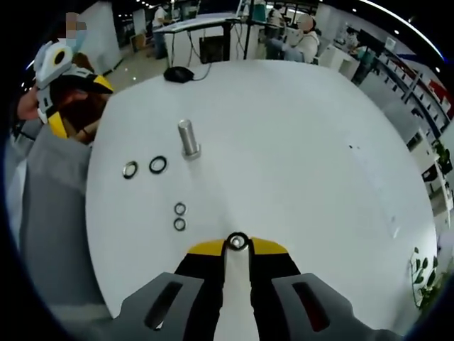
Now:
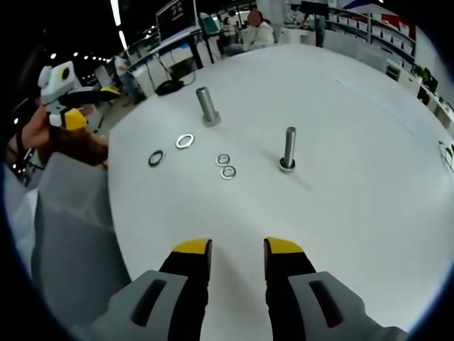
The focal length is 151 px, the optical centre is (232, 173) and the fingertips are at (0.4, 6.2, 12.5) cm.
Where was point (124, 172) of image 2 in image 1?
[102, 167]
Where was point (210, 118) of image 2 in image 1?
[189, 152]
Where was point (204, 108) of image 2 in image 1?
[184, 142]
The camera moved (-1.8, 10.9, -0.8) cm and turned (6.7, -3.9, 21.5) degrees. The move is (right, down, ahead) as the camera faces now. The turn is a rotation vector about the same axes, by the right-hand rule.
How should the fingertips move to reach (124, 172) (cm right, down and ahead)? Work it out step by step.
Match in image 1: (102, 167)
Lens distortion: too large to triangulate
Estimated depth ~ 24.1 cm
Right of the camera ~ -21.3 cm
Down from the camera ~ -0.3 cm
Offset = (right, down, depth) - fingertips = (-21.3, -0.3, 24.1) - (0.4, 6.2, 12.5) = (-21.7, -6.5, 11.6) cm
Would the fingertips close on that exact spot? no
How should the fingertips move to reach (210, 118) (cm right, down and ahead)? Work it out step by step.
Match in image 1: (189, 152)
Lens distortion: small
Without the rotation = (189, 152) rotated by (-6.7, 3.9, -21.5) degrees = (198, 185)
Disparity in y = 185 - 118 = 67 px
Pixels from centre = 185 - 173 = 12 px
Depth = (focal length * move down - pixels from centre * move ahead) / disparity = (151 * 10.9 - 12 * (-0.8)) / 67 = (1645.9 - (-9.6)) / 67 = 1655.5 / 67 = 24.7 cm
Right of the camera ~ -3.9 cm
Down from the camera ~ -9.5 cm
Offset = (right, down, depth) - fingertips = (-3.9, -9.5, 24.7) - (0.4, 6.2, 12.5) = (-4.3, -15.7, 12.2) cm
Would the fingertips close on that exact spot? no
